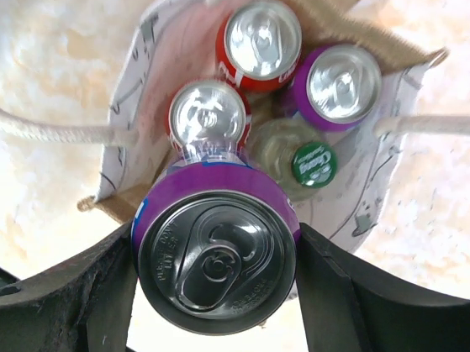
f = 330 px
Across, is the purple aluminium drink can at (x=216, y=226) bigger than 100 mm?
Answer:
no
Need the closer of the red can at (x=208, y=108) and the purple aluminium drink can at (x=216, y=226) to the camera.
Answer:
purple aluminium drink can
